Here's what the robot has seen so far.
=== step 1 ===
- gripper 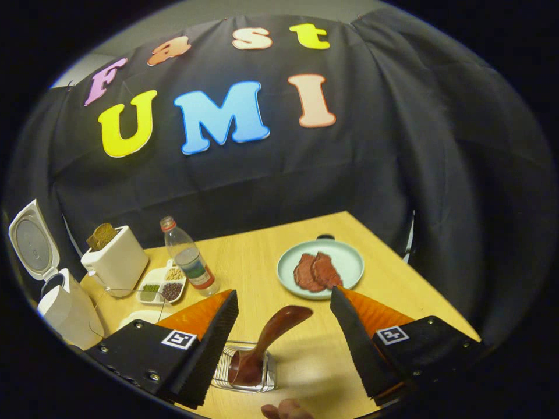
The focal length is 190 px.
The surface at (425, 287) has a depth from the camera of 10.8 in.
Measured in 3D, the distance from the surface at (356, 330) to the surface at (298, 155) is 29.1 in.
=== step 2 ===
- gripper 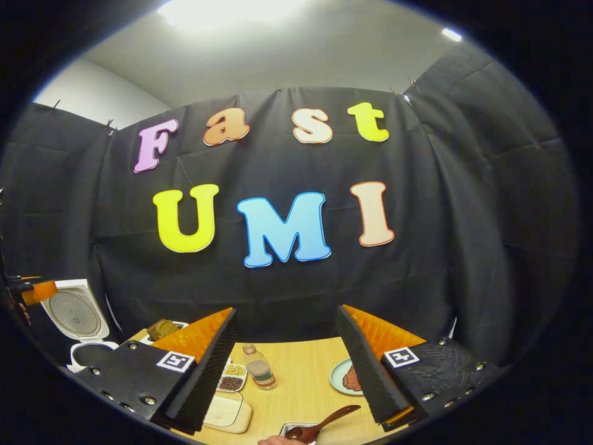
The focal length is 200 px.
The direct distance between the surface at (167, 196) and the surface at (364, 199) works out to 36.1 in.
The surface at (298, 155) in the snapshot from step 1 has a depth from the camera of 29.0 in.
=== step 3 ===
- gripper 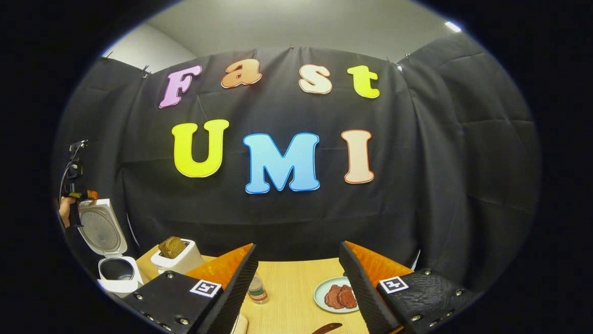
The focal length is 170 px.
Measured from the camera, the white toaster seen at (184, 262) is 15.9 in away.
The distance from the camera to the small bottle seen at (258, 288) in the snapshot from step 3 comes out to 13.7 in.
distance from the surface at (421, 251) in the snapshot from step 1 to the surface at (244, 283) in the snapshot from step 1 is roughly 31.7 in
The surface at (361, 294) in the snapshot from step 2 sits 31.4 in from the camera.
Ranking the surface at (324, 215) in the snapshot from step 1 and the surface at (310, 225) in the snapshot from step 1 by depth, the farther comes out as the surface at (324, 215) in the snapshot from step 1.
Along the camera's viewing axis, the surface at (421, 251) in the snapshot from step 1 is 26.9 in out.
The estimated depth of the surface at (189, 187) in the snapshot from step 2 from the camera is 32.4 in.
